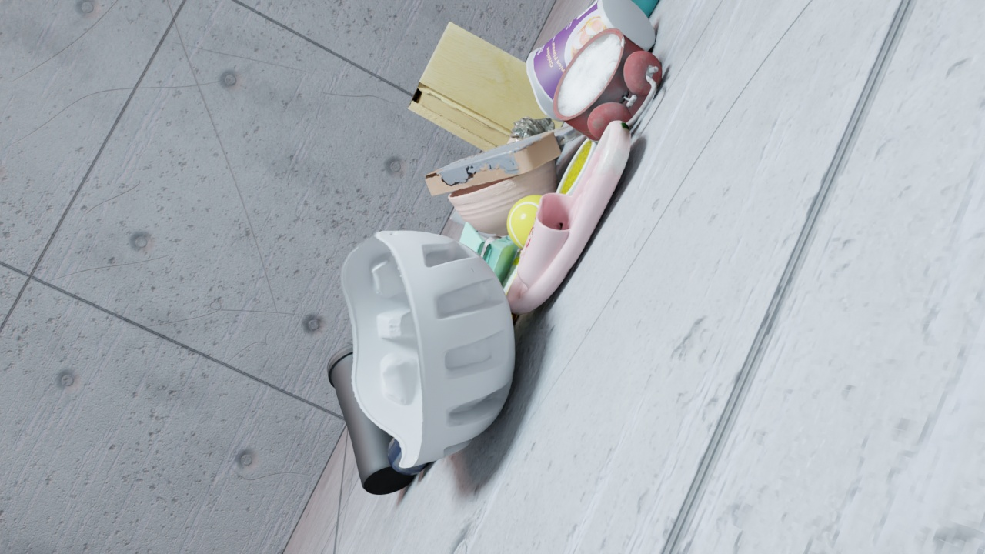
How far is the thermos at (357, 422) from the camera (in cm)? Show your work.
Edge pixels: (332, 357), (397, 491)
Physical size across the view ≈ 21.4 cm
Size in the image = √((397 − 332)² + (491 − 357)²) = 149 px
Focal length ≈ 710 px
Depth = focal length × physical size / size in the image = 710 × 21.4 / 149 = 102.0 cm
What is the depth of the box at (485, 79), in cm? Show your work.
Edge pixels: (432, 53), (545, 116)
Physical size across the view ≈ 22.5 cm
Size in the image = √((545 − 432)² + (116 − 53)²) = 129 px
Depth = focal length × physical size / size in the image = 710 × 22.5 / 129 = 123.8 cm
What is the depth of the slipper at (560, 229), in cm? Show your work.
Edge pixels: (616, 121), (515, 314)
Physical size across the view ≈ 21.9 cm
Size in the image = √((616 − 515)² + (314 − 121)²) = 218 px
Depth = focal length × physical size / size in the image = 710 × 21.9 / 218 = 71.3 cm
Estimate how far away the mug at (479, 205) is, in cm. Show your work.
Edge pixels: (449, 195), (503, 232)
Physical size across the view ≈ 11.5 cm
Size in the image = √((503 − 449)² + (232 − 195)²) = 65 px
Depth = focal length × physical size / size in the image = 710 × 11.5 / 65 = 125.6 cm
